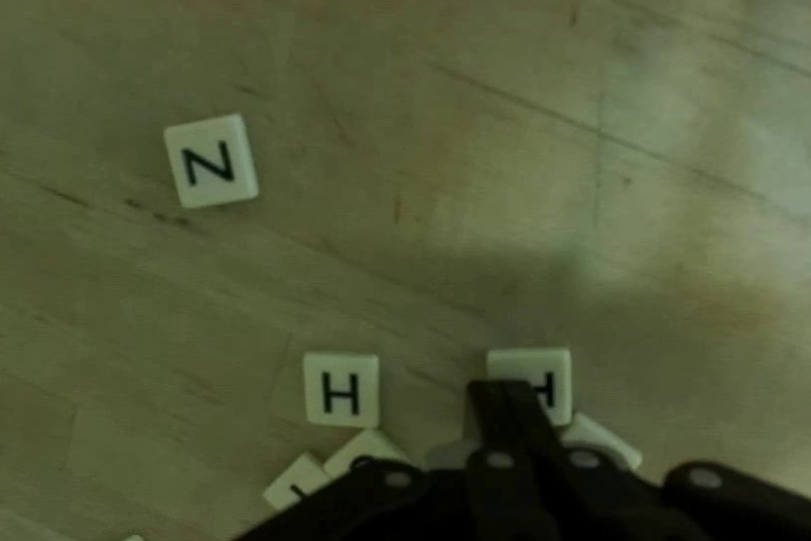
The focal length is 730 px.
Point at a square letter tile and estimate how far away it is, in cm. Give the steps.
Position in the image: (210, 153)
Edge pixels: (203, 121), (219, 203)
Apparent span = sqrt((219 - 203)^2 + (203 - 121)^2) = 84 px
Real span ≈ 1.9 cm
Depth = focal length * real span / apparent span = 730 * 1.9 / 84 = 16.5 cm
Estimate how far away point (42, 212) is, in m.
0.187
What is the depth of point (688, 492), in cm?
11.7
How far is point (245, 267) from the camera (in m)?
0.179
